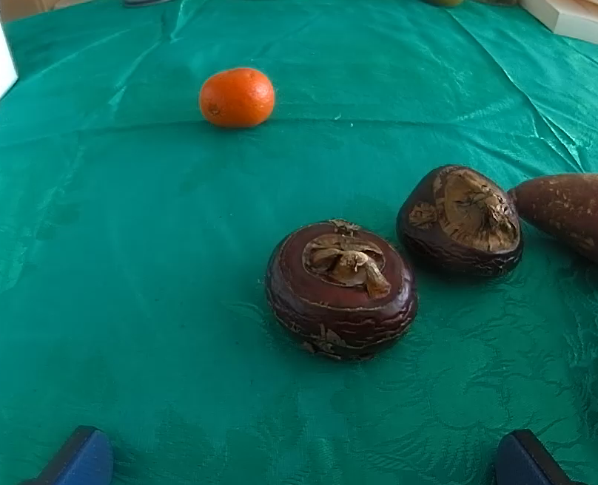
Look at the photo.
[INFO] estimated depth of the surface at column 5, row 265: 6.0 in
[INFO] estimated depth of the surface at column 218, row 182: 7.1 in
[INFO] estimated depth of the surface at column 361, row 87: 9.3 in
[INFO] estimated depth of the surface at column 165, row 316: 5.3 in
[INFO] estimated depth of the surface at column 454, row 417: 4.4 in
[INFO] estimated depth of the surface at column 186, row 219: 6.5 in
